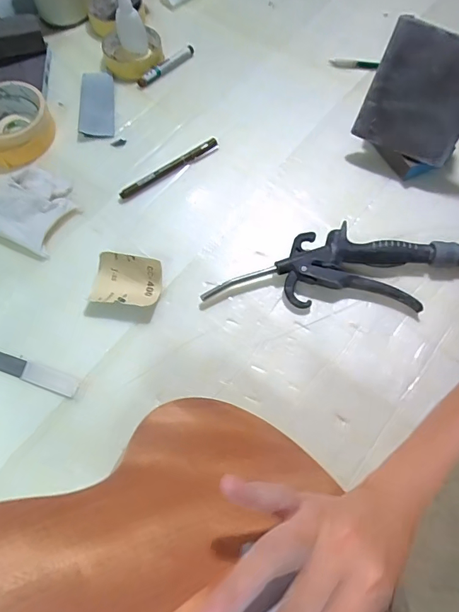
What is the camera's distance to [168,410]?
1.091ft

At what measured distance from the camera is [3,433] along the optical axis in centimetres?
42.3

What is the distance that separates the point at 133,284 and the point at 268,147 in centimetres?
24.4

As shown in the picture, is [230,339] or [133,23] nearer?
[230,339]

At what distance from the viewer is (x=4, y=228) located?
503 millimetres

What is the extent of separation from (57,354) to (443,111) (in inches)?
18.92

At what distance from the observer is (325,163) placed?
21.59 inches

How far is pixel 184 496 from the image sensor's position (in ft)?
0.890

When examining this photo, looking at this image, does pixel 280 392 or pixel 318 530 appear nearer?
pixel 318 530

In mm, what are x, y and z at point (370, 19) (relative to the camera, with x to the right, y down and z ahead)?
(210, -427, 664)

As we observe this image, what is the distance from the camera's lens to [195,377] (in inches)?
17.79

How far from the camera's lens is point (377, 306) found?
1.561ft

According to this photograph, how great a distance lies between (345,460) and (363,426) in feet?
0.123

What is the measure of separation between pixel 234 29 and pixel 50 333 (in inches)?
20.00

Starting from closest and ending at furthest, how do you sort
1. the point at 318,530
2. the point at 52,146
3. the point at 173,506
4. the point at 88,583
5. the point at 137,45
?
the point at 88,583 < the point at 318,530 < the point at 173,506 < the point at 52,146 < the point at 137,45

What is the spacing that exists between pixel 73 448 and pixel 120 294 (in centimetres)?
16.1

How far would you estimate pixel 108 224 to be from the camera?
518 millimetres

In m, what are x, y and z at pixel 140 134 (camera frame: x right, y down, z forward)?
(-0.115, -0.223, 0.578)

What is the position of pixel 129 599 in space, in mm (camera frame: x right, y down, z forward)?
(-47, 137, 208)

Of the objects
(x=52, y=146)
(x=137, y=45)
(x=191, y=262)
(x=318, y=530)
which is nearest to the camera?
(x=318, y=530)

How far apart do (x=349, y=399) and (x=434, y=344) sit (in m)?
0.112

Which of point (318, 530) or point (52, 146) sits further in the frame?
point (52, 146)

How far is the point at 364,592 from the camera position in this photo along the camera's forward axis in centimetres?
21.5
